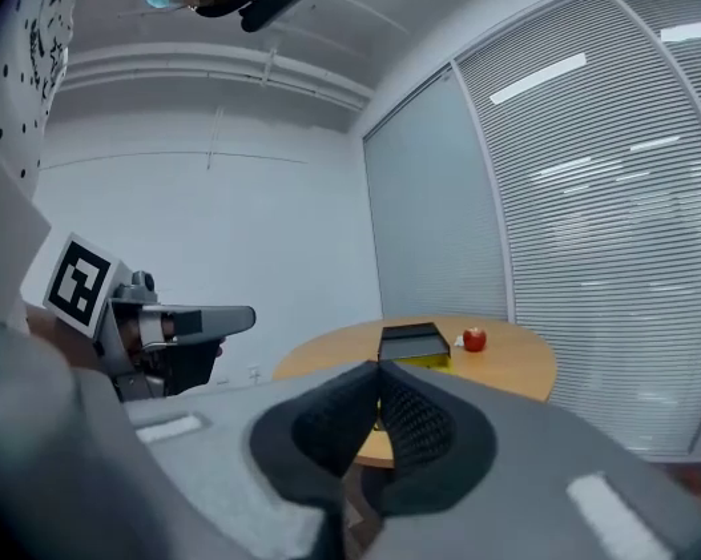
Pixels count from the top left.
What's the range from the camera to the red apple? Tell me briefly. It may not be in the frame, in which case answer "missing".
About 59.2 cm from the camera.
